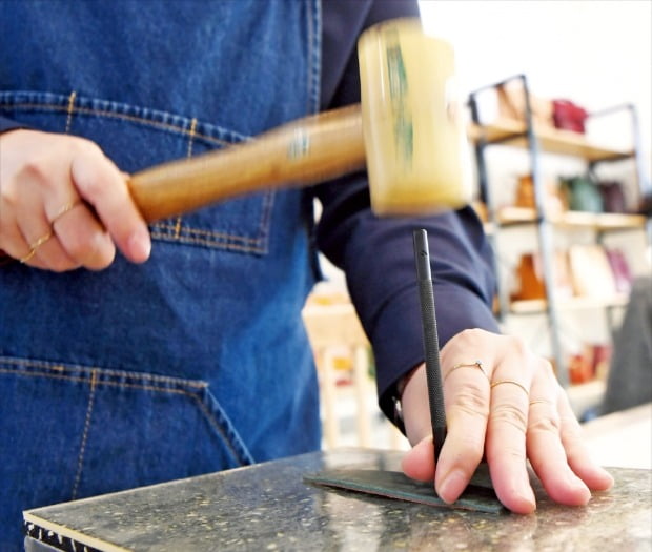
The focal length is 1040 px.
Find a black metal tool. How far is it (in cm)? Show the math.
Pixel: (430, 343)
Opposite edges: (420, 229), (436, 461)
Apparent span = sqrt((436 - 420)**2 + (461 - 229)**2) = 233 px
Physical span ~ 12.3 cm
Distance from the camera = focal length * physical span / apparent span = 1040 * 12.3 / 233 = 54.9 cm
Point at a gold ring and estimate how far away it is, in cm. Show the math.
Pixel: (512, 383)
Opposite edges: (493, 382), (529, 392)
Apparent span = sqrt((529 - 493)**2 + (392 - 382)**2) = 37 px
Physical span ~ 2.1 cm
Distance from the camera = focal length * physical span / apparent span = 1040 * 2.1 / 37 = 59.0 cm
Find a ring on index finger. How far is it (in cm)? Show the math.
Pixel: (467, 366)
Opposite edges: (448, 370), (482, 366)
Apparent span = sqrt((482 - 448)**2 + (370 - 366)**2) = 34 px
Physical span ~ 1.9 cm
Distance from the camera = focal length * physical span / apparent span = 1040 * 1.9 / 34 = 58.1 cm
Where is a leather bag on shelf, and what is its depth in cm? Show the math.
Pixel: (517, 105)
Opposite edges: (496, 92), (551, 118)
Apparent span = sqrt((551 - 496)**2 + (118 - 92)**2) = 61 px
Physical span ~ 15.1 cm
Distance from the camera = focal length * physical span / apparent span = 1040 * 15.1 / 61 = 257.4 cm
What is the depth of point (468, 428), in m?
0.55
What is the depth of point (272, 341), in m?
0.77
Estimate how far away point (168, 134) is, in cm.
71.5
